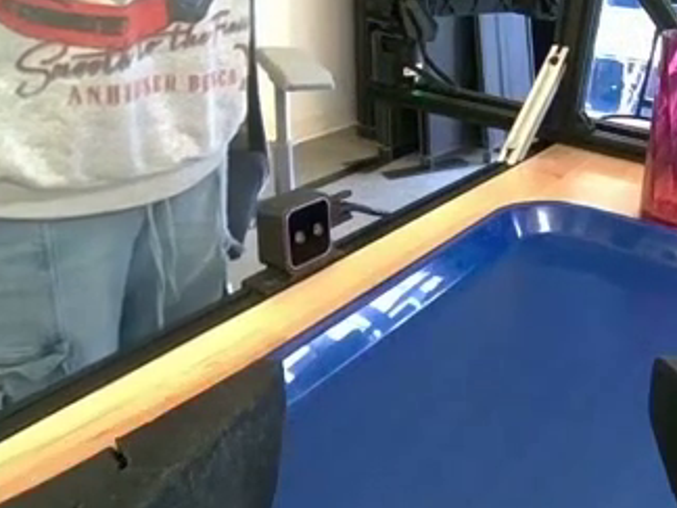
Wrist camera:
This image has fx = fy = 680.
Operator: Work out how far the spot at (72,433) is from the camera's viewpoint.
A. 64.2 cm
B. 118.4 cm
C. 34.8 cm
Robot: C.
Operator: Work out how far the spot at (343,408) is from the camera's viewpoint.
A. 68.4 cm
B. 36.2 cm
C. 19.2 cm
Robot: B.
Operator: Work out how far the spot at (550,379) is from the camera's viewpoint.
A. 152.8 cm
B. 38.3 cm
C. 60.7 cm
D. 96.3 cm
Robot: B.
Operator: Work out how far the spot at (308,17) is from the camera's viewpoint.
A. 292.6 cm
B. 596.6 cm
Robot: A.
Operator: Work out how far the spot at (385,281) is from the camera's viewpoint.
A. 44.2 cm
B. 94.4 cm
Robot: A.
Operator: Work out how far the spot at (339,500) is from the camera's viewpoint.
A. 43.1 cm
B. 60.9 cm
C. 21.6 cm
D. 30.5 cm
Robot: D.
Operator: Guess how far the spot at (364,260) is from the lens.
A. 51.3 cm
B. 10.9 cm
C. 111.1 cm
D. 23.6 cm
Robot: A.
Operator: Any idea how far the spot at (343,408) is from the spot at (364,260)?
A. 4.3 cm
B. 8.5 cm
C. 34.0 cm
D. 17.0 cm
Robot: D.
